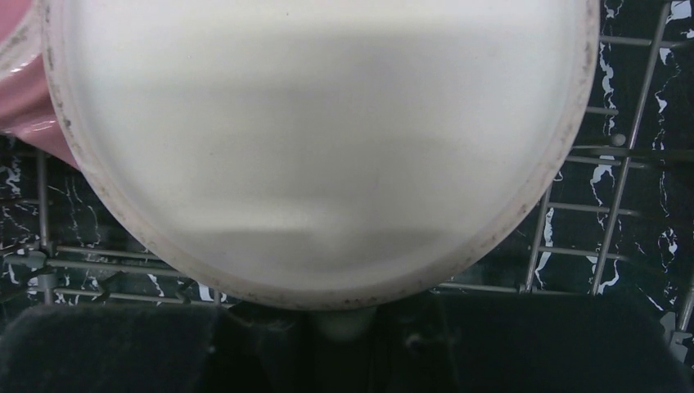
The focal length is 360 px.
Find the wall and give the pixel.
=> No wall in view, so I can't say.
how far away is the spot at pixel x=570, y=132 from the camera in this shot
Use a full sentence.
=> As far as I can tell, the spot at pixel x=570, y=132 is 7.0 centimeters from the camera.
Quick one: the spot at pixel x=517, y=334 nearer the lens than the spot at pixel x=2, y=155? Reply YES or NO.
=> YES
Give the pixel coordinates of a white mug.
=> x=320, y=138
